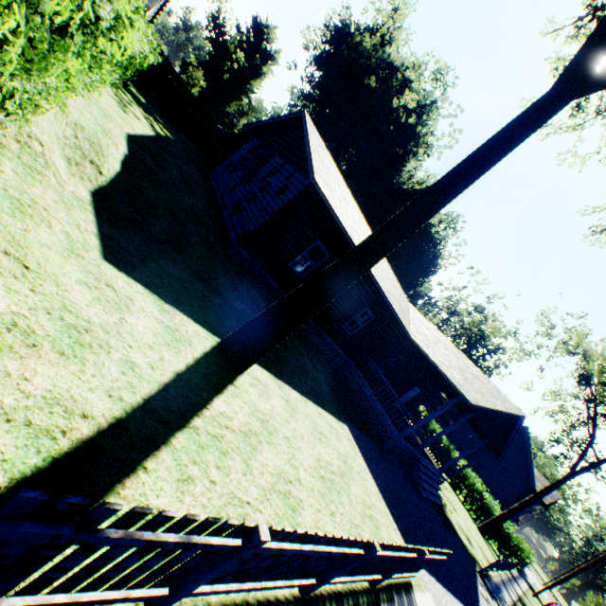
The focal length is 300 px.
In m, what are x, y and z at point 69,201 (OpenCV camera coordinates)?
(-4.38, -1.91, 5.69)

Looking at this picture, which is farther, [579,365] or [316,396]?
[579,365]

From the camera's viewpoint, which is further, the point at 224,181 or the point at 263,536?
the point at 224,181

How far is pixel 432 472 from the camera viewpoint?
17.6 metres

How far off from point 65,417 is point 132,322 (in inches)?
81.5

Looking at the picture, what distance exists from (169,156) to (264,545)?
43.6 ft

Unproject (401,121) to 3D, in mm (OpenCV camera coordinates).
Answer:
(11037, -20422, 34125)

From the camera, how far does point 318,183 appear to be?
9.60 metres

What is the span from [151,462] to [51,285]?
2.67 m

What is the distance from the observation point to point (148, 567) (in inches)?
87.7

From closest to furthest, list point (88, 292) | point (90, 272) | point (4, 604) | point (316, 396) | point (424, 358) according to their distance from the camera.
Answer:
point (4, 604) → point (88, 292) → point (90, 272) → point (316, 396) → point (424, 358)

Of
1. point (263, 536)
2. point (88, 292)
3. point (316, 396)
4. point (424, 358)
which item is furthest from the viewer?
point (424, 358)

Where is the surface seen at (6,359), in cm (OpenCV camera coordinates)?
(-291, 55, 297)

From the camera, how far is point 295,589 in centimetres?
420

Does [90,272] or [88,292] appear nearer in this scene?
[88,292]

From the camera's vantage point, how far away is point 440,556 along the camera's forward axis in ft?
23.0

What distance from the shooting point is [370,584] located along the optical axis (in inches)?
229

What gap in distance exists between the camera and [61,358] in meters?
3.47

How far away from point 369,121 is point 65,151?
3377 centimetres

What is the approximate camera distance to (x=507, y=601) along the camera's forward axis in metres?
15.5

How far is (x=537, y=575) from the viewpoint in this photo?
179 feet

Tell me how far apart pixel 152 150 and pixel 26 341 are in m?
9.19

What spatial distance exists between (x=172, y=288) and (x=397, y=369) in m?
16.5
